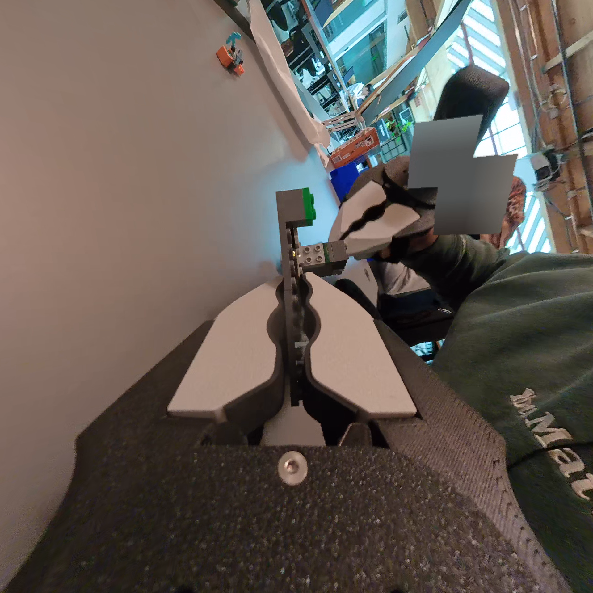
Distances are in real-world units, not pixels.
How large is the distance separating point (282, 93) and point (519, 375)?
1.802 feet

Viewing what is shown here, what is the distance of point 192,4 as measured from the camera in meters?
0.280

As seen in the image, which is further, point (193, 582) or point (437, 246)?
point (437, 246)

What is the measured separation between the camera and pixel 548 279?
0.301 meters

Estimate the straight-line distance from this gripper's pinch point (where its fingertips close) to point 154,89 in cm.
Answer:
17.3

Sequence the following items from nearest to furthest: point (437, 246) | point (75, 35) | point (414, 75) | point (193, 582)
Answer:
point (193, 582), point (75, 35), point (437, 246), point (414, 75)

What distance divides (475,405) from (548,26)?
18.991ft

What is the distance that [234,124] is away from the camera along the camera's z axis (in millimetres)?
269

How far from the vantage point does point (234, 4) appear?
1.362 feet

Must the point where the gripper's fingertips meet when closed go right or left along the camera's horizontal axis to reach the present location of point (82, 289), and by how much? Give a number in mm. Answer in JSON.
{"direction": "left", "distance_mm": 84}

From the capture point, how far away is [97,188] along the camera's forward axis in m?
0.118

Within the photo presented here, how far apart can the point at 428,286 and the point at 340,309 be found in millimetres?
1037

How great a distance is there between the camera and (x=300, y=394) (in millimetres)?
119

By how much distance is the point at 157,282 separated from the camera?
128mm

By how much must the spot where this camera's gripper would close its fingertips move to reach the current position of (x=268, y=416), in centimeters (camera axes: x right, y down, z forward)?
(-0.7, 4.5, -7.0)

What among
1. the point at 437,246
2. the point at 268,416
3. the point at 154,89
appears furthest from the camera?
the point at 437,246

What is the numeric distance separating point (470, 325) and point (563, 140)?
18.689 ft

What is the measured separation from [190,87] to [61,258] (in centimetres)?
20.9

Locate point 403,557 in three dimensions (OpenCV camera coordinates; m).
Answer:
(0.017, 0.041, 0.039)

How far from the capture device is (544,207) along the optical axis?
4188 millimetres

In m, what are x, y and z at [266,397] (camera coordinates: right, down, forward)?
(-0.008, 0.028, 0.069)

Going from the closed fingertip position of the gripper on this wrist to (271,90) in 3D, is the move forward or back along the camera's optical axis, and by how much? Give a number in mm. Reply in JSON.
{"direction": "forward", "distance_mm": 298}

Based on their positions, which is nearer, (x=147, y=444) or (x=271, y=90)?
(x=147, y=444)

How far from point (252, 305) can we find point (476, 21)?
7.816 m

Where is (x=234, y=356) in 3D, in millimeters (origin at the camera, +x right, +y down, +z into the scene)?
(-20, 19, 78)

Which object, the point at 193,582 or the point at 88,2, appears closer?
the point at 193,582

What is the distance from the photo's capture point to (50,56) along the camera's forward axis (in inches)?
4.76
